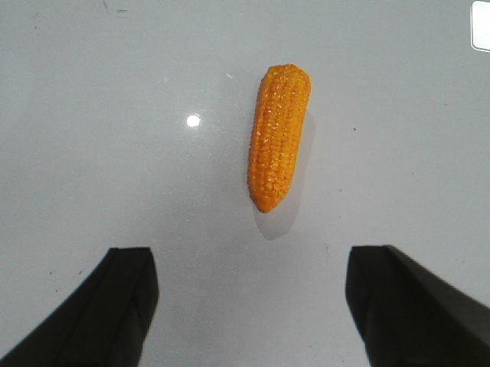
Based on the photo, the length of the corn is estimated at 0.134 m.
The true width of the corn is 0.040 m.
